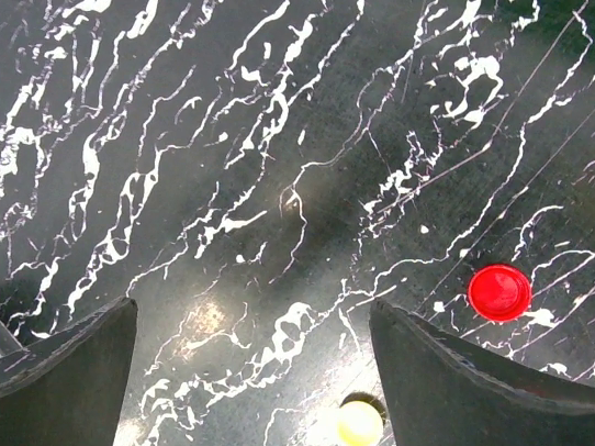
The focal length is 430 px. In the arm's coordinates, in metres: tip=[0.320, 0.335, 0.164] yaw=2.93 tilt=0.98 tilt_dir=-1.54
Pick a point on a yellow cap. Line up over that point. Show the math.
Yellow cap: at (359, 425)
Where the gripper would land: (336, 297)
Gap right in the picture ≈ 0.014 m
Gap up in the picture ≈ -0.082 m
Picture right, in the arm's axes = (cos(yaw), sin(yaw)) = (cos(2.93), sin(2.93)) = (-0.978, 0.210)
Picture up, in the arm's axes = (-sin(yaw), cos(yaw)) = (-0.210, -0.978)
Move = gap right × picture right + gap up × picture up = 0.014 × (-0.978, 0.210) + (-0.082) × (-0.210, -0.978) = (0.004, 0.083) m
Target = tip + move = (0.320, 0.335) + (0.004, 0.083) = (0.324, 0.418) m
Length of the move = √(0.004² + 0.083²) = 0.083 m
Lined up already (within 0.02 m)? 0.083 ≥ 0.02, so no
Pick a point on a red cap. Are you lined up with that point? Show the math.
Red cap: at (498, 289)
Where the gripper would land: (336, 297)
Gap right in the picture ≈ 0.097 m
Gap up in the picture ≈ 0.005 m
Picture right, in the arm's axes = (cos(yaw), sin(yaw)) = (cos(2.93), sin(2.93)) = (-0.978, 0.210)
Picture up, in the arm's axes = (-sin(yaw), cos(yaw)) = (-0.210, -0.978)
Move = gap right × picture right + gap up × picture up = 0.097 × (-0.978, 0.210) + 0.005 × (-0.210, -0.978) = (-0.096, 0.015) m
Target = tip + move = (0.320, 0.335) + (-0.096, 0.015) = (0.224, 0.350) m
Length of the move = √((-0.096)² + 0.015²) = 0.097 m
Lined up (within 0.02 m)? 0.097 ≥ 0.02, so no
